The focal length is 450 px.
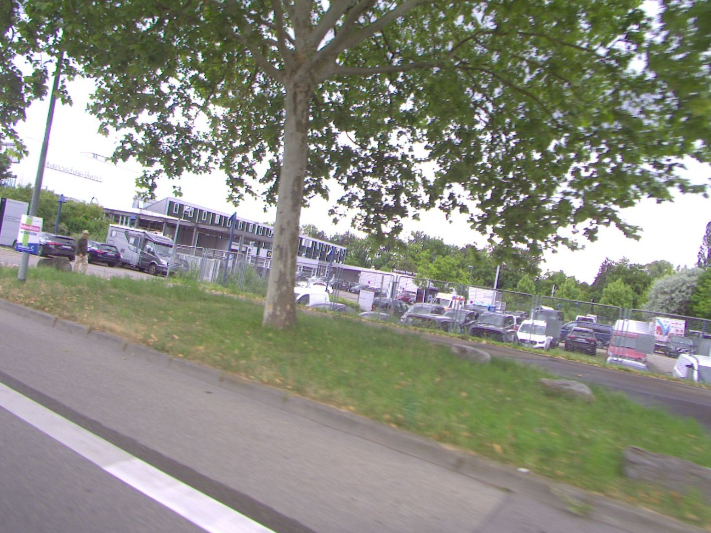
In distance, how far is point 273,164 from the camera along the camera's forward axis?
1364 centimetres

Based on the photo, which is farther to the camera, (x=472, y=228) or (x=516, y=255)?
(x=472, y=228)

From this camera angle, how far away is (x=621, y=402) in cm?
643

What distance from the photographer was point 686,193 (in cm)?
707

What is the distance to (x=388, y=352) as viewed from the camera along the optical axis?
305 inches

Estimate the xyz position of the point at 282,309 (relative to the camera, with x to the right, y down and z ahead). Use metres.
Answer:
(-1.31, 0.76, 8.25)

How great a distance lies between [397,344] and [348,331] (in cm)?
109

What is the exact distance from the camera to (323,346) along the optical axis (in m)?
7.53

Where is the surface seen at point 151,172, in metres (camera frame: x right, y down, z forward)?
(-5.41, -2.39, 12.38)

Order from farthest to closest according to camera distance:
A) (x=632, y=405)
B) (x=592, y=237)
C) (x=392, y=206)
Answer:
(x=392, y=206) → (x=592, y=237) → (x=632, y=405)

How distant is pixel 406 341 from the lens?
385 inches

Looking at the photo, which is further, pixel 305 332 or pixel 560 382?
pixel 305 332

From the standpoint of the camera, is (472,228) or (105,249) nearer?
(472,228)

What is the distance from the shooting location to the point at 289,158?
8428mm

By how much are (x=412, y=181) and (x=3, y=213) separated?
31.2 metres

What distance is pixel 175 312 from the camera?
930 centimetres

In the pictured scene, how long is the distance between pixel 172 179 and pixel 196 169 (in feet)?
5.23

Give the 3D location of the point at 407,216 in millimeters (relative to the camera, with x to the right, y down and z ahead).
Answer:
(1369, -1261, 11798)

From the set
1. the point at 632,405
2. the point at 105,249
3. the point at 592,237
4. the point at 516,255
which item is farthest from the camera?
the point at 105,249

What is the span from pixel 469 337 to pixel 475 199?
4.18 meters

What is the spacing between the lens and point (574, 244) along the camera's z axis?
32.7ft

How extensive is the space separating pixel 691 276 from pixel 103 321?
58.9m

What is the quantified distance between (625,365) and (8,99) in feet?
49.4
